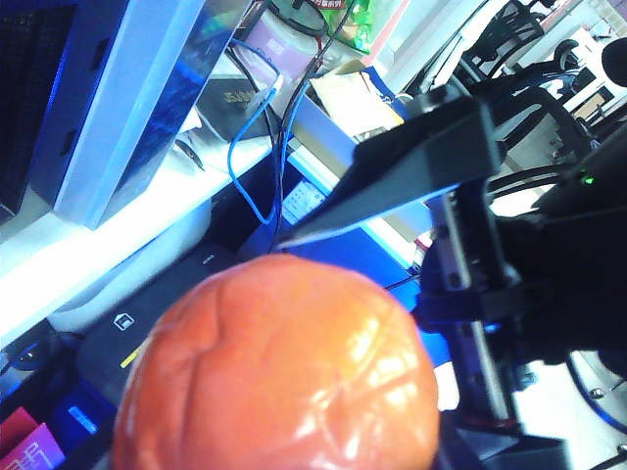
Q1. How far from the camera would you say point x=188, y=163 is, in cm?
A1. ~54.8 cm.

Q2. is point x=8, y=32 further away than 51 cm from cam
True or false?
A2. False.

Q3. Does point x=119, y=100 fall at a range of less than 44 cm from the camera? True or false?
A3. True.

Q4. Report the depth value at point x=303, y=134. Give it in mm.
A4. ~701 mm.

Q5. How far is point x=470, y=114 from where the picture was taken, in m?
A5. ~0.157 m.

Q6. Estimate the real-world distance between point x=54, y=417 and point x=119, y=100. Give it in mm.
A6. ~548 mm.

